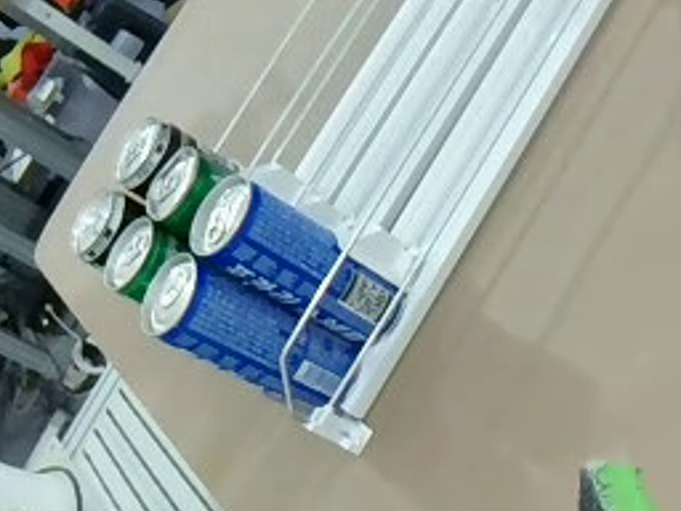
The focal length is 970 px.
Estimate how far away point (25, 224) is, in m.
2.88
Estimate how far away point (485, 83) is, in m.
0.66
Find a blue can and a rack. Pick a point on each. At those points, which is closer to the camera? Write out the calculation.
Blue can: pixel (254, 238), depth ≈ 53.1 cm
Rack: pixel (418, 67), depth ≈ 72.6 cm
Depths: 53.1 < 72.6
Closer: blue can
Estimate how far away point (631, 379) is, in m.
0.47
